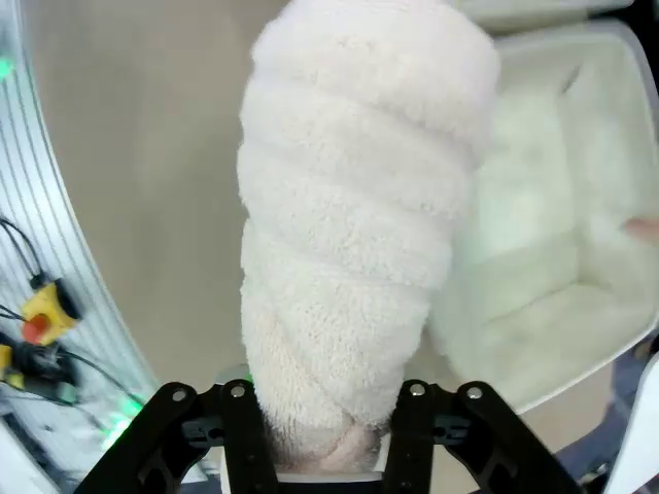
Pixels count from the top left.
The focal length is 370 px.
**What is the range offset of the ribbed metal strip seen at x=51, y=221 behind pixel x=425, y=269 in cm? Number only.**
37.1

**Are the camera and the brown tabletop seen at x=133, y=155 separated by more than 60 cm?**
no

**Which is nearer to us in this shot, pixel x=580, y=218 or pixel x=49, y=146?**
pixel x=49, y=146

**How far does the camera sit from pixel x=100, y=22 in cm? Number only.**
27.0

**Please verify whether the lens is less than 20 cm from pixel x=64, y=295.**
no

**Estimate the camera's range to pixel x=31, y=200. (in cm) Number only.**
44.5

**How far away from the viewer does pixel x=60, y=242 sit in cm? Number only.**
46.8

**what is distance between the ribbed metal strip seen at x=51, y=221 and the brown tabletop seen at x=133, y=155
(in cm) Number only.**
28.4

